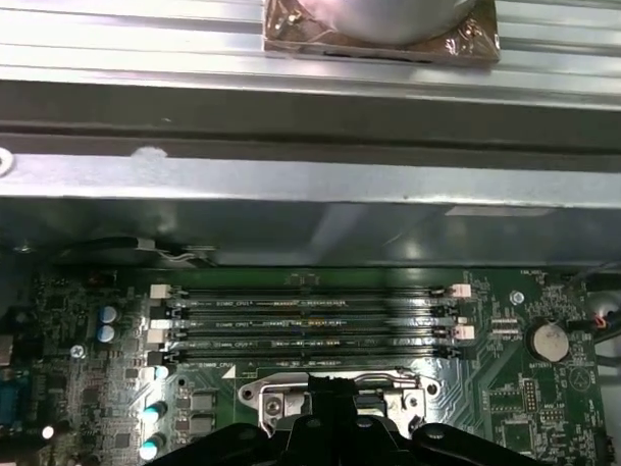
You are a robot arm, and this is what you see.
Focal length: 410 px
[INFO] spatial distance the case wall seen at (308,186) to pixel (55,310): 0.188 m.
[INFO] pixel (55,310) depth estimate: 0.198 m.
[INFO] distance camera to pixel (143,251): 0.176 m.
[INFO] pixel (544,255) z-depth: 0.193 m.
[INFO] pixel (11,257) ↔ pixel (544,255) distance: 0.229 m.
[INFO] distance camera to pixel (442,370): 0.212 m.
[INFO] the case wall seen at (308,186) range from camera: 0.067 m.
